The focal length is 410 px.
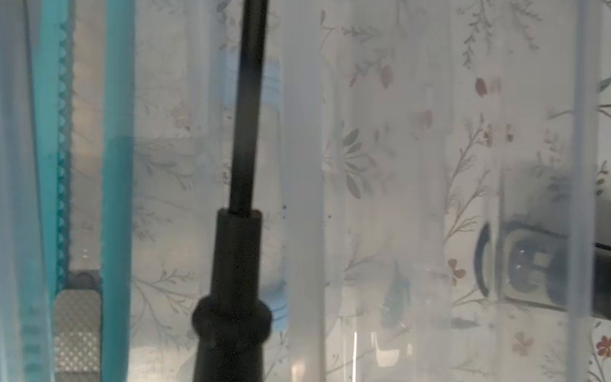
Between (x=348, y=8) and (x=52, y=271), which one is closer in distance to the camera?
(x=52, y=271)

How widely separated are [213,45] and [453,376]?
0.217 metres

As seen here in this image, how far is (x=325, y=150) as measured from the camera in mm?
221

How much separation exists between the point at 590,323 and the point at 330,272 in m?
0.169

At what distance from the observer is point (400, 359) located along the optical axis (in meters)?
0.241

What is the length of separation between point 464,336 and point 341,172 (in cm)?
11.6

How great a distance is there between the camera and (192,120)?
0.196 meters

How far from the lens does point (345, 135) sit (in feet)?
0.735

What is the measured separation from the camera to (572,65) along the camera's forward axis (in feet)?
0.883

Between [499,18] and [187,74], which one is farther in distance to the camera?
[499,18]

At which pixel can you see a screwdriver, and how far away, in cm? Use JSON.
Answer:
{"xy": [231, 293], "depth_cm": 7.8}

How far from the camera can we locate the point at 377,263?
9.19 inches

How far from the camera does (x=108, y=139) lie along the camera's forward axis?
10.8cm

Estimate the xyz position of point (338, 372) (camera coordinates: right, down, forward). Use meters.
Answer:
(0.016, 0.093, 0.228)

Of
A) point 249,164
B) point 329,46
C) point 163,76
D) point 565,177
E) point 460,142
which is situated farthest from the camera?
point 565,177

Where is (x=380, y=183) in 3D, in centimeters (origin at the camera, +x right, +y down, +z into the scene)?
(3.7, -0.3, 23.2)

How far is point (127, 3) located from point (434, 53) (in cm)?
17.4

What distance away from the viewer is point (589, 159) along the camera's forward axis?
27.6 cm
